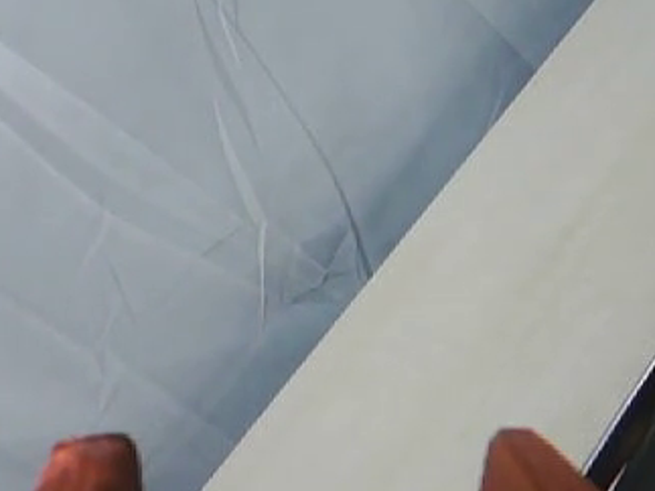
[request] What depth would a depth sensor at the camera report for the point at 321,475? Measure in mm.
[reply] approx. 625 mm
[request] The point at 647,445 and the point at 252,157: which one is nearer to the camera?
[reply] the point at 647,445
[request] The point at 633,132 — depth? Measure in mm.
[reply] approx. 627 mm
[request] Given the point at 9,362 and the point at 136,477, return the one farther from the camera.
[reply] the point at 9,362
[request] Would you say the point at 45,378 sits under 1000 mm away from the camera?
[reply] yes
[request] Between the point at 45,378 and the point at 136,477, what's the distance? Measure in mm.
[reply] approx. 634 mm
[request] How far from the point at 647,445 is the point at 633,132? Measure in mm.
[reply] approx. 277 mm
